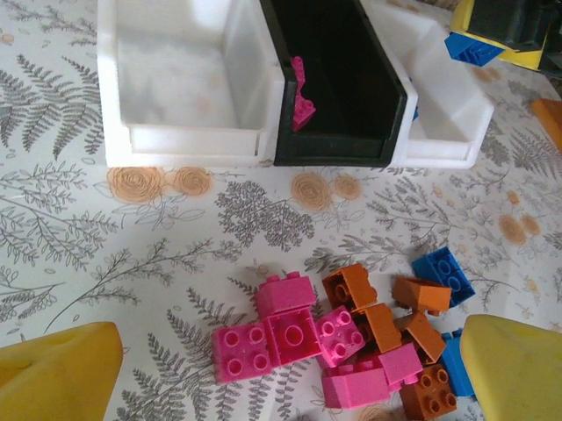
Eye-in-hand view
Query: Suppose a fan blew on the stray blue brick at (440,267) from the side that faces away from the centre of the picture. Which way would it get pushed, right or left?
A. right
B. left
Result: B. left
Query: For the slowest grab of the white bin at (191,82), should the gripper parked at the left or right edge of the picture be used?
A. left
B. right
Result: B. right
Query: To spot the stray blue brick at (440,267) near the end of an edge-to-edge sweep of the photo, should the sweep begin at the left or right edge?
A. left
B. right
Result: A. left
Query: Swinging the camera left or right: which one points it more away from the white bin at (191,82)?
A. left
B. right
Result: B. right
